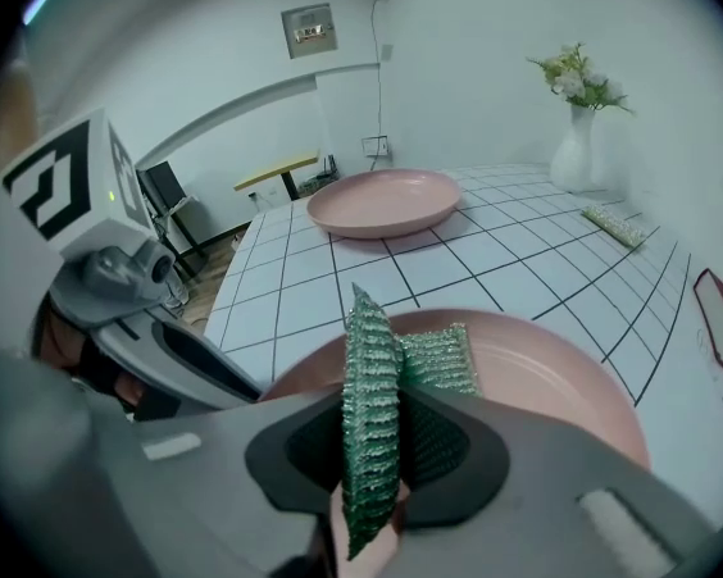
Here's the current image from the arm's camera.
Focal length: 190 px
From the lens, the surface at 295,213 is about 368 millimetres away.
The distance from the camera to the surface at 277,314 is 195 millimetres.
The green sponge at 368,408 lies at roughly 65 millimetres from the camera.
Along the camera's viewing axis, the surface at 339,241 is 262 millimetres out.
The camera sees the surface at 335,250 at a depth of 250 millimetres.
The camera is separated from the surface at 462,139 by 905 millimetres.
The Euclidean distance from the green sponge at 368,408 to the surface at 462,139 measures 1405 millimetres.
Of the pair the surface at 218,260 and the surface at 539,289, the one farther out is the surface at 218,260.
